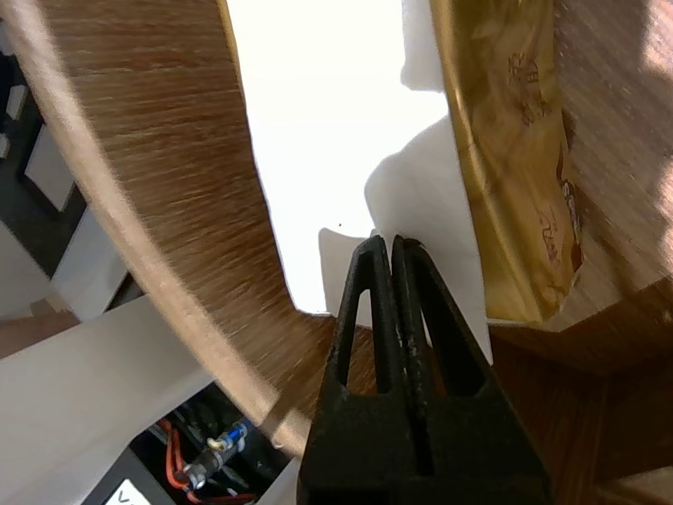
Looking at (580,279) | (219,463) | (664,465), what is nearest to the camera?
(664,465)

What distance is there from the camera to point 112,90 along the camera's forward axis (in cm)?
16.8

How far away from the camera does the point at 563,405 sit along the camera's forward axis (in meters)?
0.183

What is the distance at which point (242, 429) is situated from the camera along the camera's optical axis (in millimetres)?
308

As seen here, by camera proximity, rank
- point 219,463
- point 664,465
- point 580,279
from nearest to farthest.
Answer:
point 664,465 → point 580,279 → point 219,463

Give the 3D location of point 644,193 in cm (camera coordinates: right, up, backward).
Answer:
(11.4, 2.2, -16.4)

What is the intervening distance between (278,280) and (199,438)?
0.179 meters

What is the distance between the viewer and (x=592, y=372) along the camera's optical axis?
201mm

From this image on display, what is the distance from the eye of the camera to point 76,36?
160 mm

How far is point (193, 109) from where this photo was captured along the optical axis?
0.194m

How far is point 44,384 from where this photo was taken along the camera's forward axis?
158 mm

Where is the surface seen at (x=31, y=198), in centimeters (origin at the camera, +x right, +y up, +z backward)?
(-23.4, 4.1, -34.6)

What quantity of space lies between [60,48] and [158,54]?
3.7 cm

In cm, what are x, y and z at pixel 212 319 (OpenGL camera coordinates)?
(-4.5, -2.4, -16.5)

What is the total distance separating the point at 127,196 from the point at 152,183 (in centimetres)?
1.2

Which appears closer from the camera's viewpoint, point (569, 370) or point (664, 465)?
point (664, 465)

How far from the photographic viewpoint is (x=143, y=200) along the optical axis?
6.63 inches

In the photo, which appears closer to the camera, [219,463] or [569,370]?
[569,370]

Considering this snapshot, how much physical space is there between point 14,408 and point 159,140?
0.107 meters

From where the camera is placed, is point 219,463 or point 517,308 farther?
point 219,463

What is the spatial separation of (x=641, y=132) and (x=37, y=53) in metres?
0.213

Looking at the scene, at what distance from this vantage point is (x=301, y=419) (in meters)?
0.159

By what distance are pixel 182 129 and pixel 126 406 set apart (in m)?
0.113
